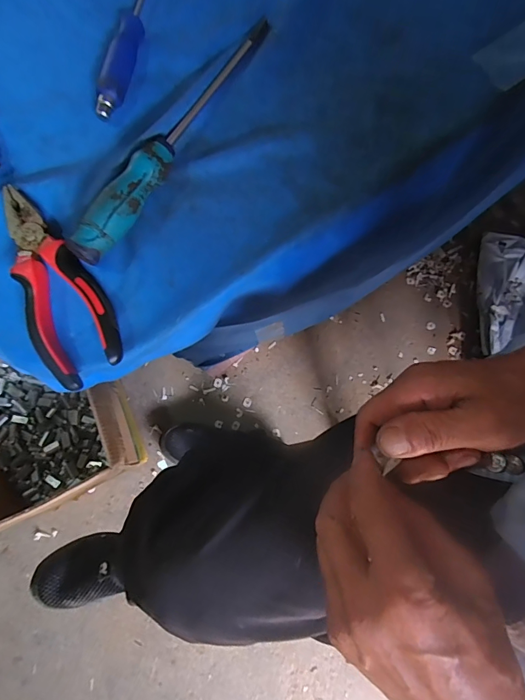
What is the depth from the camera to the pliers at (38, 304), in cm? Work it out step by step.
Edges: (2, 187), (118, 361)
True span parallel to the image plane: about 15.3 cm
Apparent span = sqrt((118 - 2)^2 + (361 - 187)^2) = 209 px
Focal length: about 410 px
Distance = focal length * true span / apparent span = 410 * 15.3 / 209 = 30.0 cm
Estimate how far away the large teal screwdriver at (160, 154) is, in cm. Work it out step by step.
Edges: (266, 21), (77, 258)
True span parallel to the image plane: about 23.1 cm
Apparent span = sqrt((266 - 77)^2 + (258 - 21)^2) = 303 px
Distance = focal length * true span / apparent span = 410 * 23.1 / 303 = 31.3 cm
